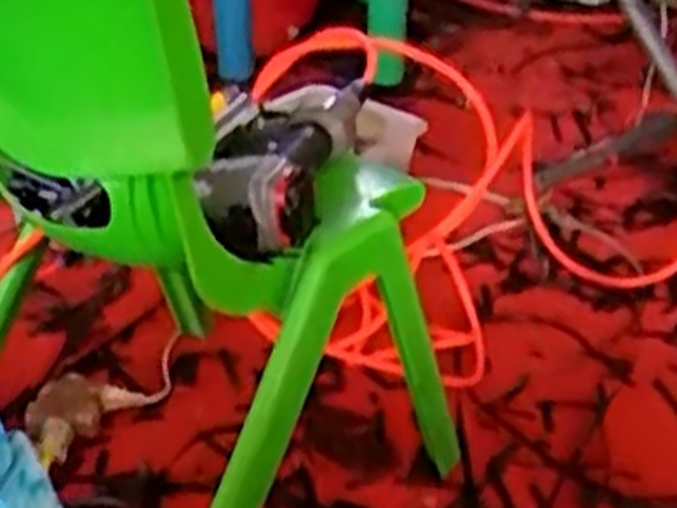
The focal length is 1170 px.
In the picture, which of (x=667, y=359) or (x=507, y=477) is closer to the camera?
(x=507, y=477)

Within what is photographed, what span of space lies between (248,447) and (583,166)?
2.726 ft

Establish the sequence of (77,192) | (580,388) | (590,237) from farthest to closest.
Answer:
(590,237) > (580,388) > (77,192)

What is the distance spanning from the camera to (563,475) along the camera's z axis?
3.477 ft

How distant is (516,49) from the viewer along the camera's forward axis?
6.566 feet

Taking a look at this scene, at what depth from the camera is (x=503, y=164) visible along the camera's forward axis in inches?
60.69

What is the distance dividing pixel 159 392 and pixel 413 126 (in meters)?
0.632

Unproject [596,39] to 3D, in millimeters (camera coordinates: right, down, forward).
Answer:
(428, -358, 2019)

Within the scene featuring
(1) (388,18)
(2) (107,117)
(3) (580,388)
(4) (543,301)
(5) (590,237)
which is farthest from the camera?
(1) (388,18)

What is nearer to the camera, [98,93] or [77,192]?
[98,93]

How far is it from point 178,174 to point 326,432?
0.457 meters

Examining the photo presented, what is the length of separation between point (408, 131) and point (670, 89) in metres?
0.344

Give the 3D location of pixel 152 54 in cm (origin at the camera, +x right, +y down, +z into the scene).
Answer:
(-11.0, -11.7, 68.6)

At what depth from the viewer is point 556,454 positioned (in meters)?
1.087

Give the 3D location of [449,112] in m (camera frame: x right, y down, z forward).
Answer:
(0.153, -0.196, 1.653)

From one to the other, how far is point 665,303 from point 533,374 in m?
0.204

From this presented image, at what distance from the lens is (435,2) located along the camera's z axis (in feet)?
7.438

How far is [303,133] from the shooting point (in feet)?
3.139

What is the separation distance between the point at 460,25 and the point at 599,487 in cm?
133.6

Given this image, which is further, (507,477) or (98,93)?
(507,477)

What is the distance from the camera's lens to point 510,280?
1359mm

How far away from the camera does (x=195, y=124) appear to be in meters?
0.722

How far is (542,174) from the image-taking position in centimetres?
161.5
